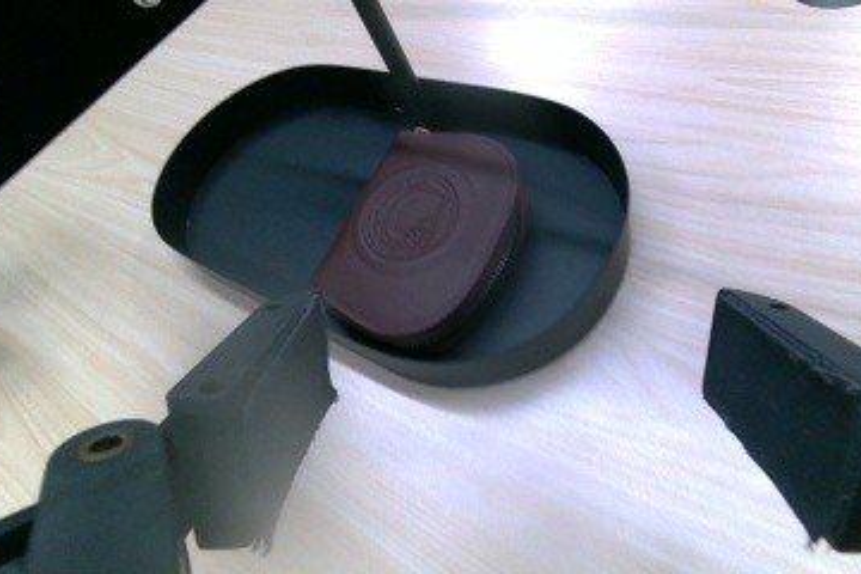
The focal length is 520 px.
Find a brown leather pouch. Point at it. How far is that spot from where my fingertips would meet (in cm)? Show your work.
Where the fingertips would meet: pixel (511, 316), depth ≈ 11.2 cm
Brown leather pouch: pixel (426, 240), depth ≈ 23.4 cm
Forward = object depth - fingertip depth = 23.4 - 11.2 = 12.2 cm
Right of the fingertips ≈ -2.8 cm
Down from the fingertips ≈ -2.7 cm
Total distance = sqrt(forward^2 + right^2 + down^2) = sqrt(12.2^2 + (-2.8)^2 + (-2.7)^2) = 12.8 cm
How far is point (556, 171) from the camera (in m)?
0.27
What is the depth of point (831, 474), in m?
0.07
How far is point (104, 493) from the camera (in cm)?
5.4
